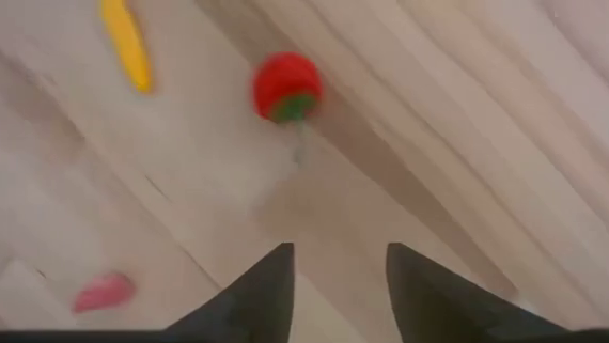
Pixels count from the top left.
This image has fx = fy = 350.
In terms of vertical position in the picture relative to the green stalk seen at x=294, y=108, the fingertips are further down.
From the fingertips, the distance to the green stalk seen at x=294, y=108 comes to 0.099 m.
